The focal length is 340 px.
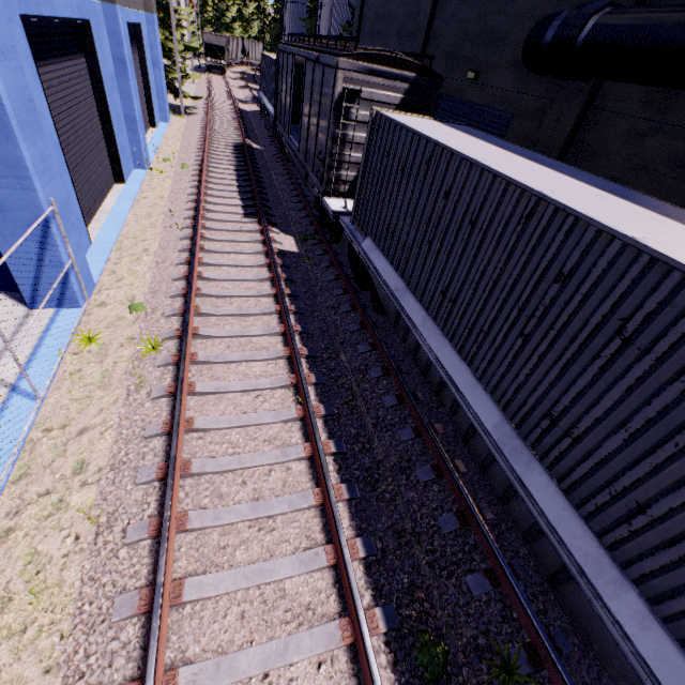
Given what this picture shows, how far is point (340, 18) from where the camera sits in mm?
26766

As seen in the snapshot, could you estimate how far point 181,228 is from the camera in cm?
1008

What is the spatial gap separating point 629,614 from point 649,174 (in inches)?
306

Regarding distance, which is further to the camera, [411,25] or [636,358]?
[411,25]

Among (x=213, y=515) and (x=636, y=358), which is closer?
(x=636, y=358)

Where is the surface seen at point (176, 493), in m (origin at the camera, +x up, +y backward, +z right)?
(-2.02, -4.56, -2.22)

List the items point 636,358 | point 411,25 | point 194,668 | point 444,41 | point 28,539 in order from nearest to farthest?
point 636,358
point 194,668
point 28,539
point 444,41
point 411,25

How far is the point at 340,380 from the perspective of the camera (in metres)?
6.97

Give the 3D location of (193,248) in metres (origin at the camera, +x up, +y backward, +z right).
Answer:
(2.53, -9.24, -4.03)

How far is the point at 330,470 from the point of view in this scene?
17.5 feet

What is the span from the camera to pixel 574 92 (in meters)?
7.96

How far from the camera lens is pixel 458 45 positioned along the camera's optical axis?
11.9 m

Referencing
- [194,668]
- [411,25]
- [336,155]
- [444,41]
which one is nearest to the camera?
[194,668]

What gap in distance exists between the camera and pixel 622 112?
7223 millimetres

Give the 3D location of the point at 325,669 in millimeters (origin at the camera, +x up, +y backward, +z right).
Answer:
(-3453, -3617, -175)

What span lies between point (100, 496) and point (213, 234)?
828 centimetres

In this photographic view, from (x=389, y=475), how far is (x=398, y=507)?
0.51m

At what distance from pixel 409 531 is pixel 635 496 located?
9.33ft

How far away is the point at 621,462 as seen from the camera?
10.4ft

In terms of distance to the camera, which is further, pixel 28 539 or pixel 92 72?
pixel 92 72

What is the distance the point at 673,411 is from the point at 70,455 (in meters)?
7.05

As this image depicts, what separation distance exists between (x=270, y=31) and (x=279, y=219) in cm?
6141

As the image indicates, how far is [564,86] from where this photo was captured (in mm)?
8172
